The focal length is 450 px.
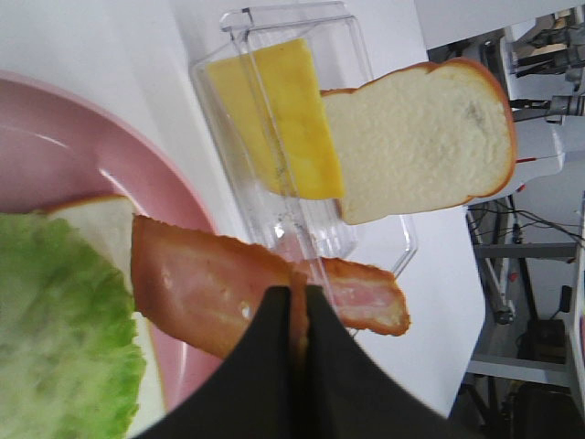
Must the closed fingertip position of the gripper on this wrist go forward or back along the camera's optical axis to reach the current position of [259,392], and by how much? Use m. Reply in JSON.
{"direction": "back", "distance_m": 0.050}

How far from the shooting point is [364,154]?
1.089ft

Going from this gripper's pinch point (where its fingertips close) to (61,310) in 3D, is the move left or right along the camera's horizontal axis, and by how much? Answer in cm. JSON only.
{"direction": "left", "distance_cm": 8.1}

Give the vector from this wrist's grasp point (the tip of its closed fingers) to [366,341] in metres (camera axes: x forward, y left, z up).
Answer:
(0.267, -0.065, -0.090)

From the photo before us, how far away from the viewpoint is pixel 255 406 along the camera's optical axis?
67 mm

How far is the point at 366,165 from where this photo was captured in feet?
1.095

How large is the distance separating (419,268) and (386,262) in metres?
0.147

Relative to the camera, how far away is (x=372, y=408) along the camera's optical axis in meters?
0.066

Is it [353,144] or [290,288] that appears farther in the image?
[353,144]

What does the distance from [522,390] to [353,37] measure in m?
2.328

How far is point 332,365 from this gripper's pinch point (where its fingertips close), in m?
0.042

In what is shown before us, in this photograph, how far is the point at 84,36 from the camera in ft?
0.702

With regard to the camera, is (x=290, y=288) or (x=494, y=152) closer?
(x=290, y=288)

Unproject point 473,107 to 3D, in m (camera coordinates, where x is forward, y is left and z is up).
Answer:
(0.290, -0.116, 0.059)

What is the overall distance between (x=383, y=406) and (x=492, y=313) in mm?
3085

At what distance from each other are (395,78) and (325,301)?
0.233 meters

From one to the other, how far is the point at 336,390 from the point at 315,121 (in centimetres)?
16.4

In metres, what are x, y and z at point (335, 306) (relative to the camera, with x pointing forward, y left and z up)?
(0.261, -0.026, -0.062)

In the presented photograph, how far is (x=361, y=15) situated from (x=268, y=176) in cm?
26.7

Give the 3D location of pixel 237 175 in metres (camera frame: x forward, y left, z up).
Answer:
(0.277, 0.033, 0.015)

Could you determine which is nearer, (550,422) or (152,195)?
(152,195)

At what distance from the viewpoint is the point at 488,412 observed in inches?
91.84

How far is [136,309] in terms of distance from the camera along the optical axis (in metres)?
0.172

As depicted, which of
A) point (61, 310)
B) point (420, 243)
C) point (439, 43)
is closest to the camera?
point (61, 310)

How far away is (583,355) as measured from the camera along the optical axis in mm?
1419

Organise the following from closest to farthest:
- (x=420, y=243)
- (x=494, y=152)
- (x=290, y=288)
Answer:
(x=290, y=288) < (x=494, y=152) < (x=420, y=243)

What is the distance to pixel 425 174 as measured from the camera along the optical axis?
0.317 meters
